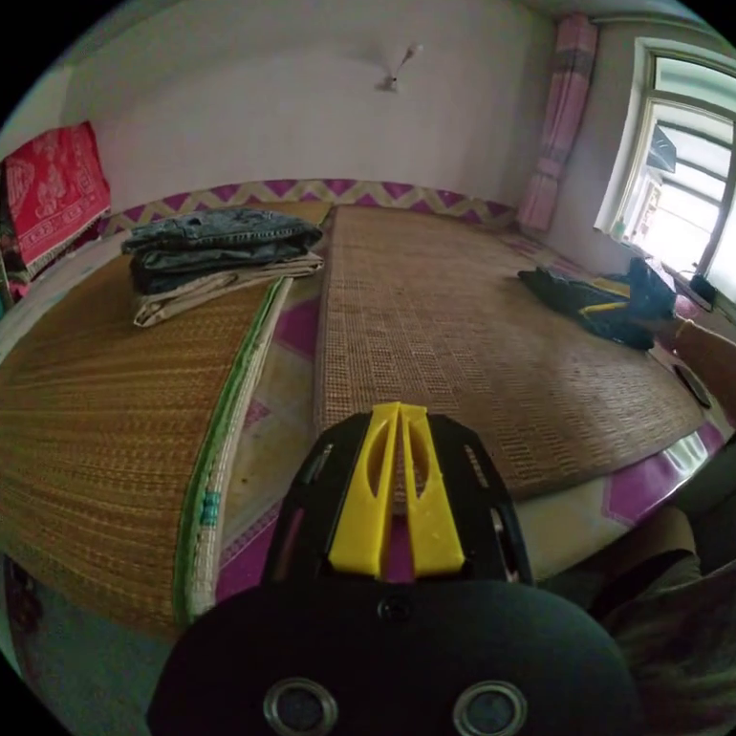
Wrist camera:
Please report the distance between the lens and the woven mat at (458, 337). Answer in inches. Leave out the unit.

17.9

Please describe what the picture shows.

A black gripper with yellow fingers is held in front of a raised surface covered with woven mats, on which a stack of folded garments rests while a person's arm reaches toward dark fabric near a window.

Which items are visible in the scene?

Woven mats, folded clothes, a curtain, a window, a red patterned cloth, a wall fixture and a gripper.

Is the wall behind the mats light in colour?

Yes, it is.

